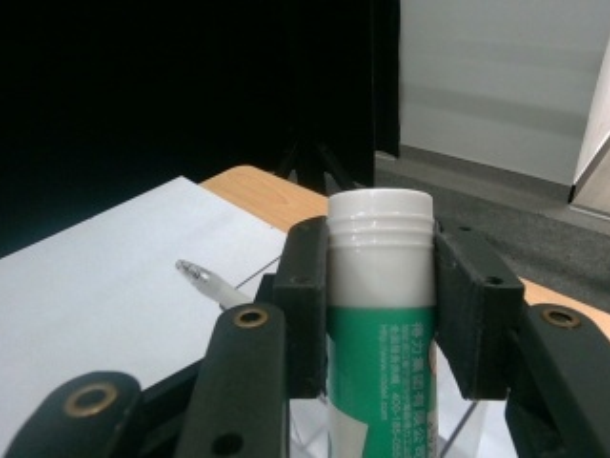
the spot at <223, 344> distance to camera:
0.064 m.
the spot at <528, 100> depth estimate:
1.373 m.
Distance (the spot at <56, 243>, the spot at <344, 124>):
1.041 m.
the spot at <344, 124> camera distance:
1.372 m.
